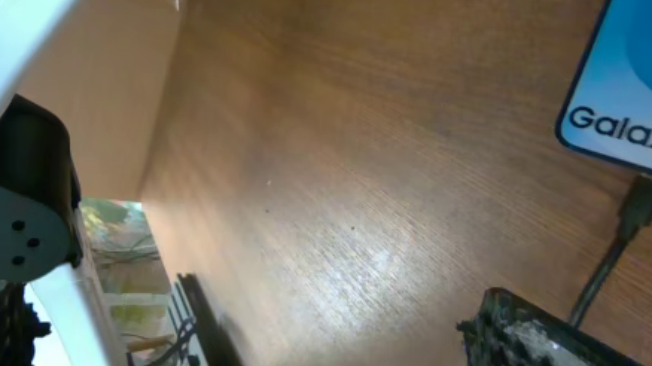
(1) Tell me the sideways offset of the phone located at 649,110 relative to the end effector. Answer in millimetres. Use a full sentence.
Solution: The TCP must translate sideways to align with the phone located at 649,110, by 167 mm to the right.
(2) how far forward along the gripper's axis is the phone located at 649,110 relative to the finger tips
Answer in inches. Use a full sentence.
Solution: To be level with the phone located at 649,110, the gripper must still advance 4.6 in.
